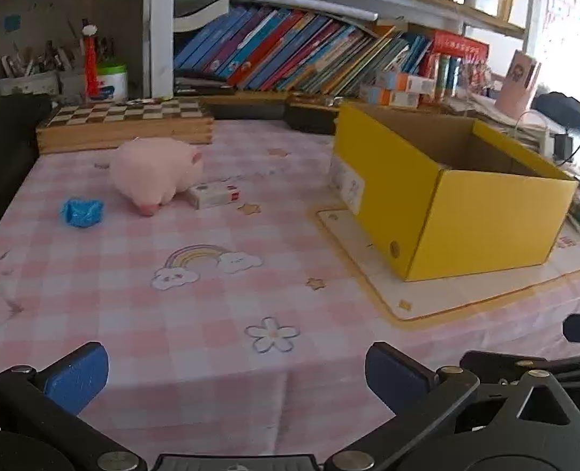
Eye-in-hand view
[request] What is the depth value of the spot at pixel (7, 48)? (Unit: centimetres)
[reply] I'd estimate 71.3 centimetres.
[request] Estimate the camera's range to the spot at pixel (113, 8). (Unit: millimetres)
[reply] Looks like 785 millimetres.
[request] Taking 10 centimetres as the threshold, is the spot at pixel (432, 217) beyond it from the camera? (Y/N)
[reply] Y
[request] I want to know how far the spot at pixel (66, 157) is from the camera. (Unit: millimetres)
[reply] About 534 millimetres.
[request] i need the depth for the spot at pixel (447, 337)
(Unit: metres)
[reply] Maybe 0.319 metres.
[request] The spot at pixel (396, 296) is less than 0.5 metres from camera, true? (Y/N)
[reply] Y
